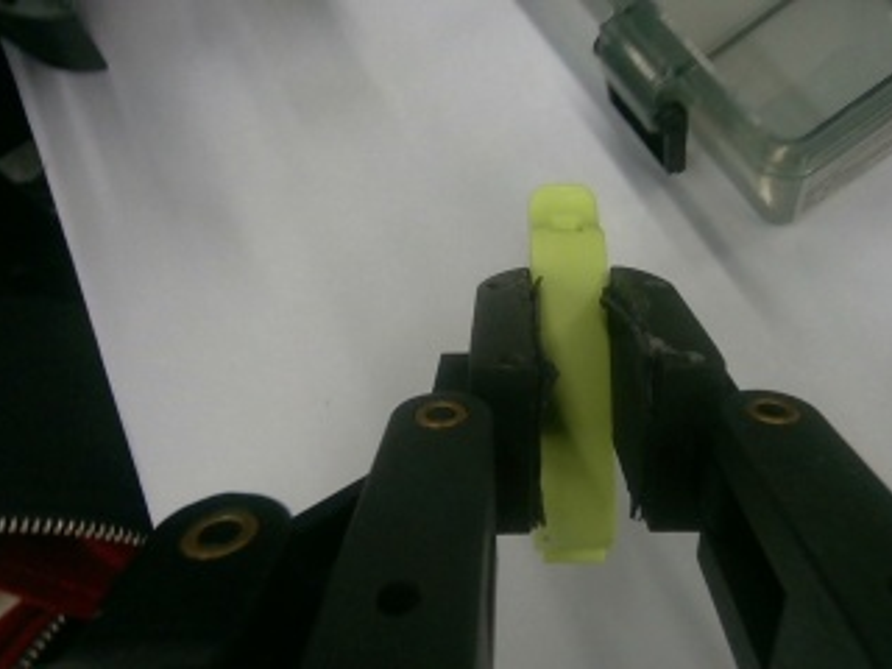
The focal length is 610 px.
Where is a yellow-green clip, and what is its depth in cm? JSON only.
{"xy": [570, 280], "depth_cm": 9.3}
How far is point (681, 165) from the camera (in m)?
0.14
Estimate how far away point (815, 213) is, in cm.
13.5
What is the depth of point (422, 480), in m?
0.06
